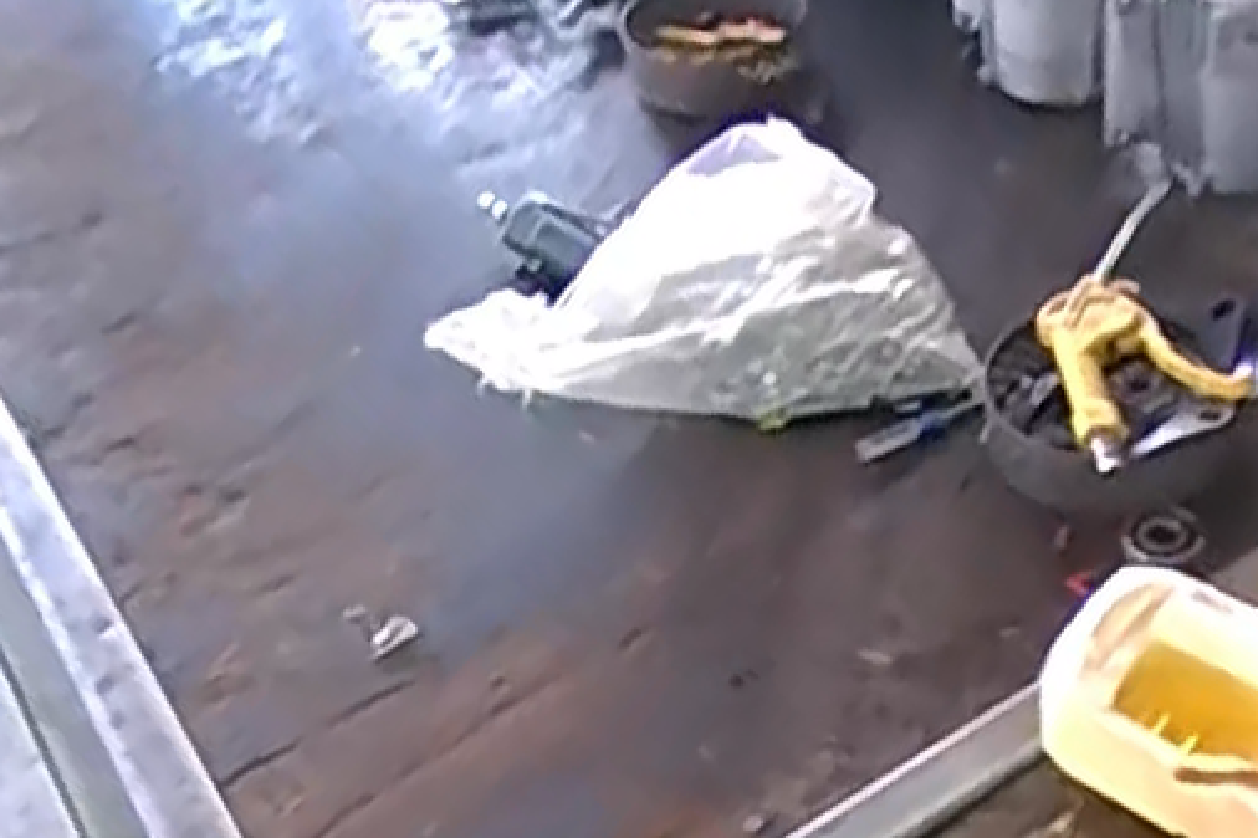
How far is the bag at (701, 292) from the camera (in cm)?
97.3
